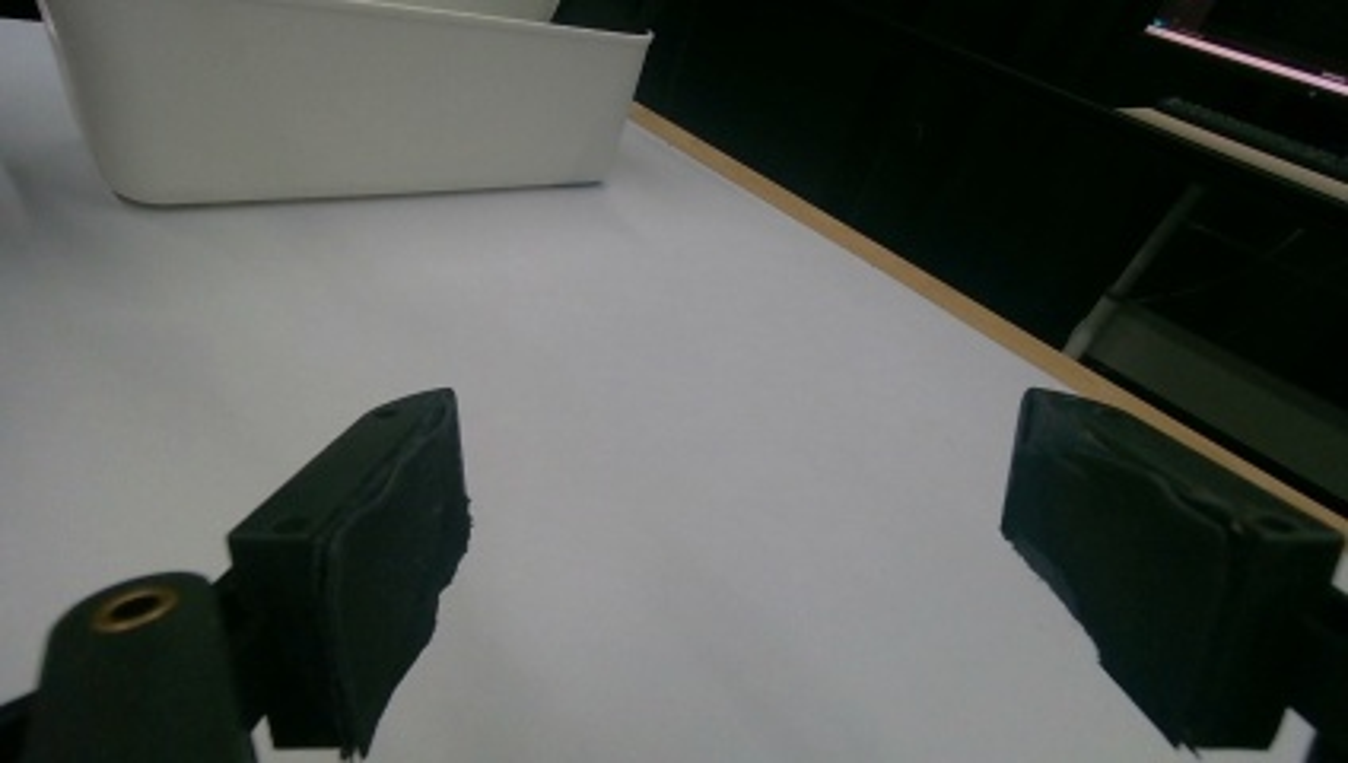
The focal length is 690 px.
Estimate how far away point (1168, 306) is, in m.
1.54
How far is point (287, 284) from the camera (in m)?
0.28
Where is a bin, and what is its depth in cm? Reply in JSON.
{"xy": [348, 109], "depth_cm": 31.6}
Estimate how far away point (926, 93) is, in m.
1.45
